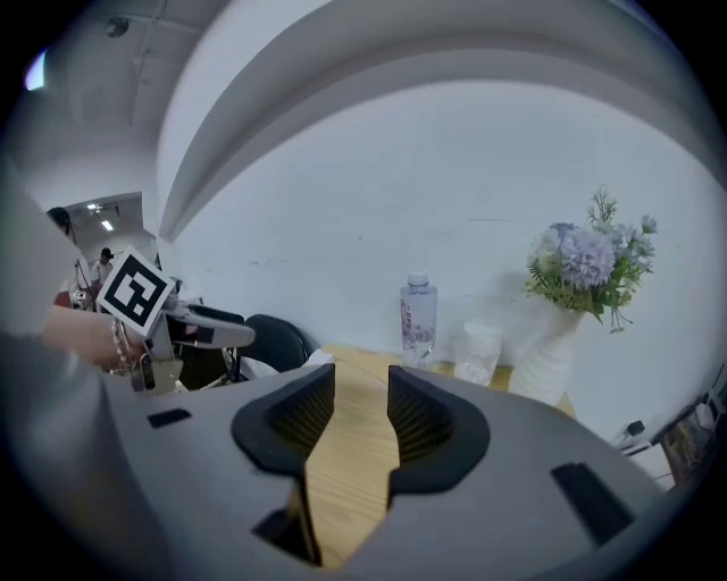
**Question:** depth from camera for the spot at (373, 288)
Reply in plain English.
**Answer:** The camera is 39.1 centimetres from the spot at (373, 288).

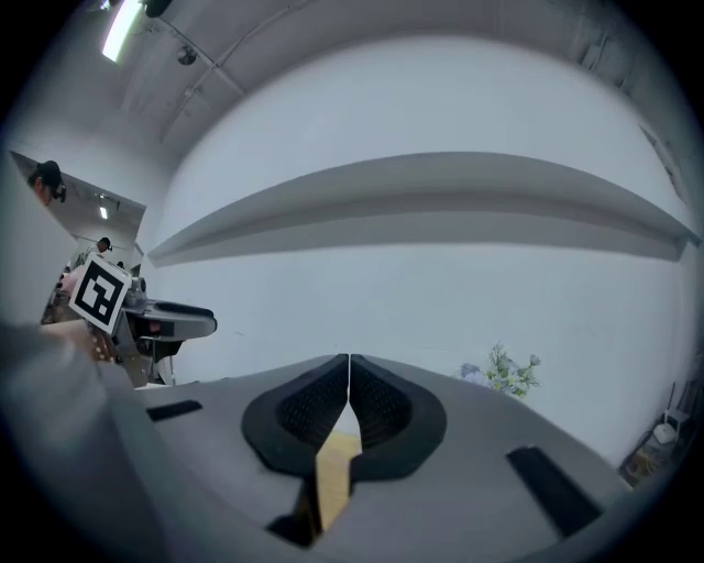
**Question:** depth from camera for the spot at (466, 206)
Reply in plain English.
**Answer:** The camera is 40.4 centimetres from the spot at (466, 206).

